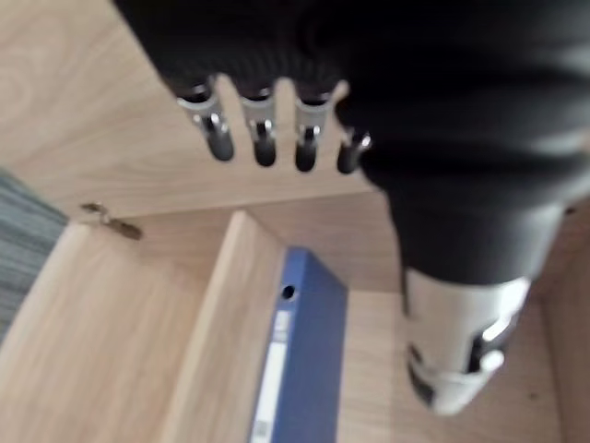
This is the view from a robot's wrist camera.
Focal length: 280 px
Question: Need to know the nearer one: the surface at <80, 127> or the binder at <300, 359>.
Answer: the surface at <80, 127>

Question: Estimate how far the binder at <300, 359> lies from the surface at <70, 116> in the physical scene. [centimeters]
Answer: about 40.2 centimeters

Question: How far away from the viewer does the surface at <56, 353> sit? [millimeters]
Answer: about 489 millimeters

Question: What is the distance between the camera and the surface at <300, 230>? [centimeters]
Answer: about 36.7 centimeters

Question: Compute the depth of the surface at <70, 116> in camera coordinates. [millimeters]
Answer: about 286 millimeters

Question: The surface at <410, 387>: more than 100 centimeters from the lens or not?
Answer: no

